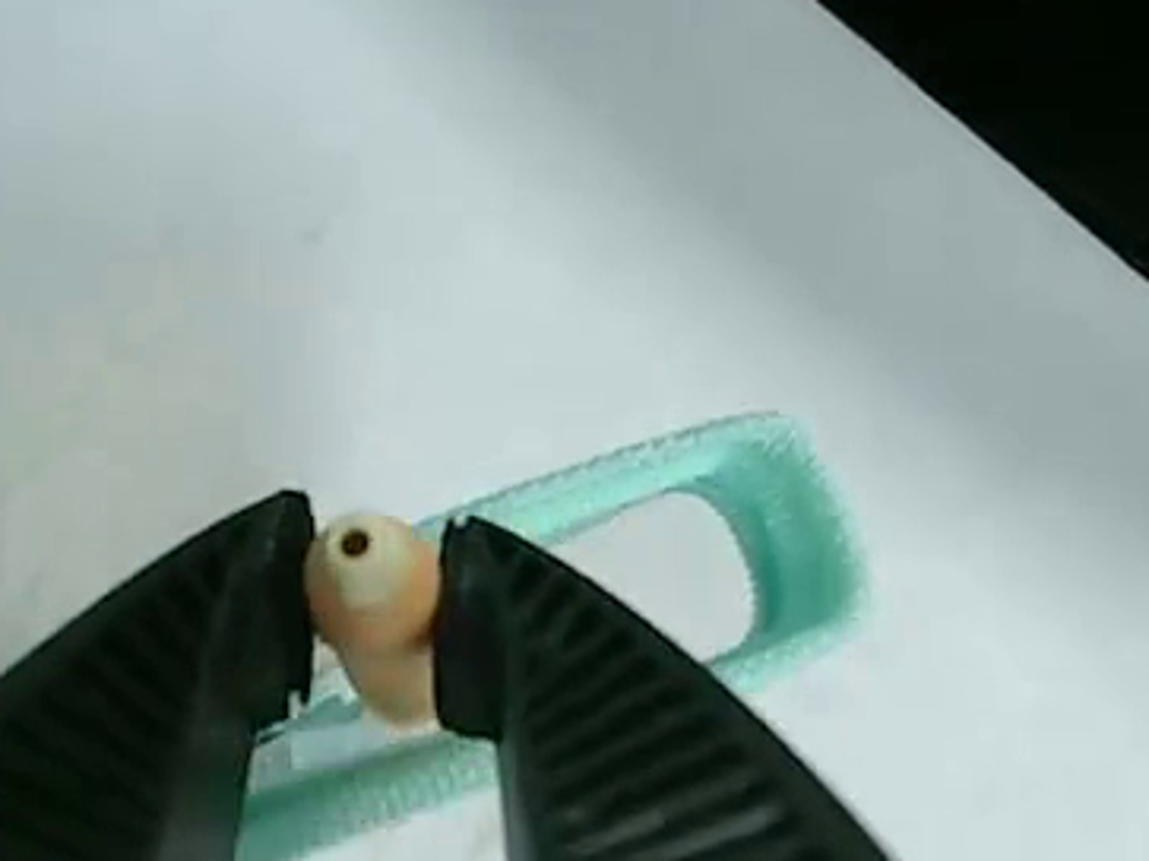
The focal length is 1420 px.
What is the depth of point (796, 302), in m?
0.420
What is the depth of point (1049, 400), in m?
0.420
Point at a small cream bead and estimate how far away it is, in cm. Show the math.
Location: (362, 606)
Edge pixels: (314, 622), (432, 622)
Span in pixels = 432 - 314 = 118 px
Physical span ~ 1.1 cm
Depth = focal length * physical span / span in pixels = 1420 * 1.1 / 118 = 13.2 cm
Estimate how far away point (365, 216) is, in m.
0.408
